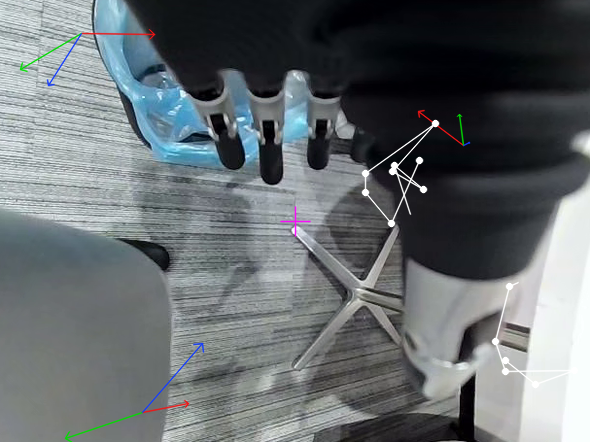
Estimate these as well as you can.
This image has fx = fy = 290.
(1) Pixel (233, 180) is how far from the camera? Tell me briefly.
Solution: Around 0.635 m.
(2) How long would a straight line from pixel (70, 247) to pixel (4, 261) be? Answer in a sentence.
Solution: I get 0.022 m.
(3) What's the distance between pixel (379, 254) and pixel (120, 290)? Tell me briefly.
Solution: Roughly 0.701 m in a straight line.
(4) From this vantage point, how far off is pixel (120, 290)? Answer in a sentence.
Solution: Its depth is about 0.131 m.
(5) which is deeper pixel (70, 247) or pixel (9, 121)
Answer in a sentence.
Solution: The more distant is pixel (9, 121).
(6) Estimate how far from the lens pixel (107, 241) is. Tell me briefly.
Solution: Somewhere near 0.144 m.
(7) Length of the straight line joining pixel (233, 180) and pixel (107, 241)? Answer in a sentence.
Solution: It comes to 0.503 m.
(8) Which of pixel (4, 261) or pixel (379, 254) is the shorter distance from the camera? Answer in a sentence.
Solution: Pixel (4, 261) is nearer.
